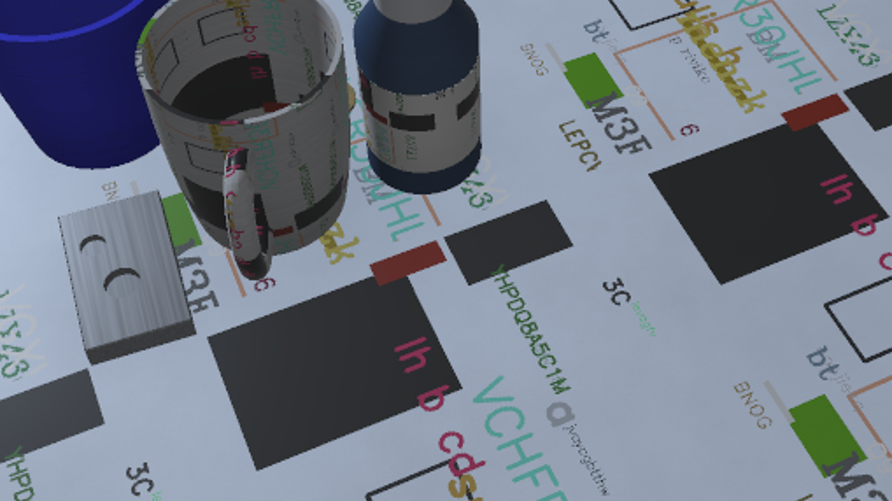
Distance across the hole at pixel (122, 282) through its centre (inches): 0.5
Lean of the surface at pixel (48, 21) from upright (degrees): 9
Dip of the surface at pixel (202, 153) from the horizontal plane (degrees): 89
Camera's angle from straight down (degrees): 35
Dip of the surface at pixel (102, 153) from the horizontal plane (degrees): 81
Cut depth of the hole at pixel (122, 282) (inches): 0.2
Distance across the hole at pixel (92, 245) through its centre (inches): 0.4
